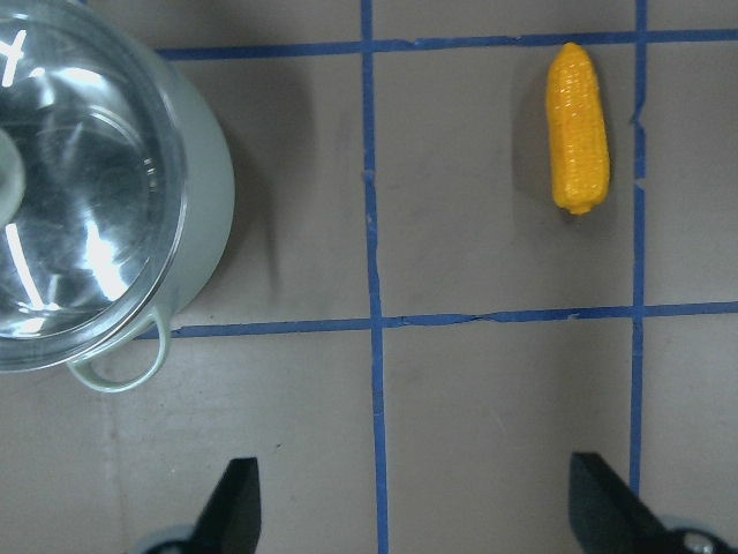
> depth from camera for the corn
~42.9 cm.
> For a two-finger grasp, how wide is the corn?
~4.2 cm.
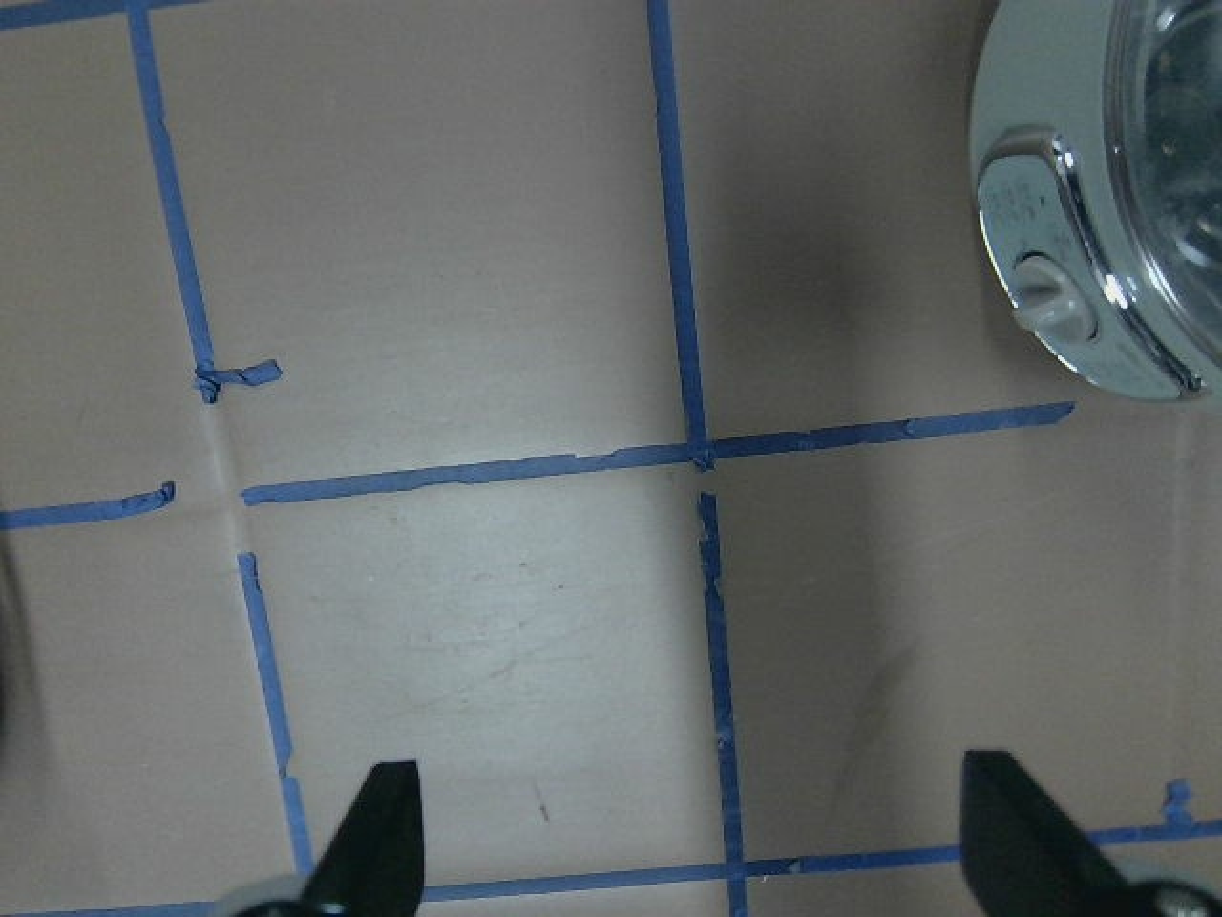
> depth from camera for the knob
~34.2 cm.
> For a two-finger grasp, how wide is the knob?
~2.7 cm.
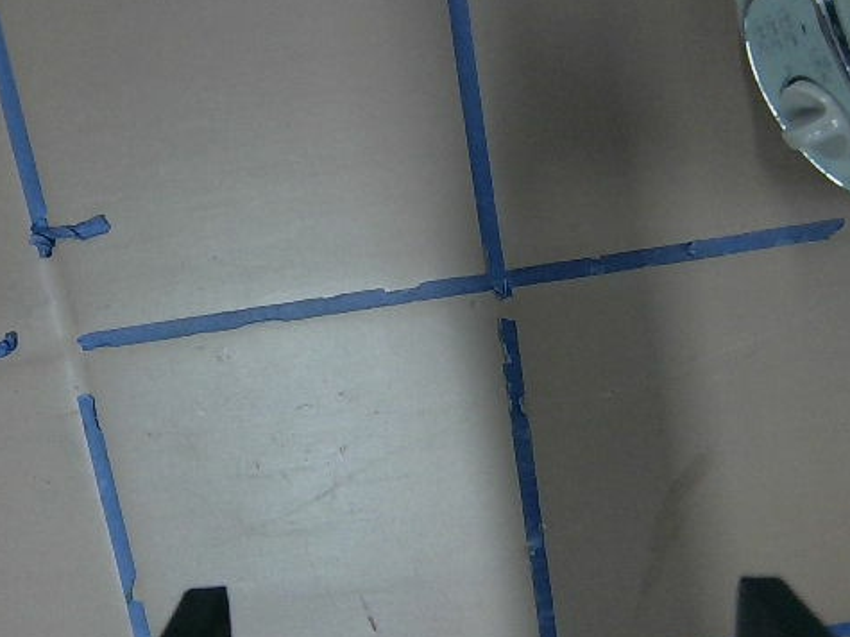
> depth from camera for the knob
~34.8 cm.
